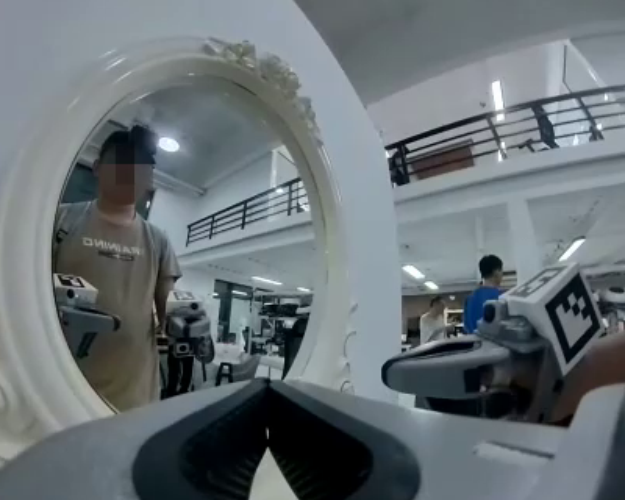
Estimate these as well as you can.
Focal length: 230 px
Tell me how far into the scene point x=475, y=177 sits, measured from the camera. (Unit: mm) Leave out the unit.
2794
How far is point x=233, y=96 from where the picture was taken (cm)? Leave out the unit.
36.5
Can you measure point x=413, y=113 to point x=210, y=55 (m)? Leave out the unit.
5.161
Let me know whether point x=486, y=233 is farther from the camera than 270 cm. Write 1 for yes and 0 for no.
1
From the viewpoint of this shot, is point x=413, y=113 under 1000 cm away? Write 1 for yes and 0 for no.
1
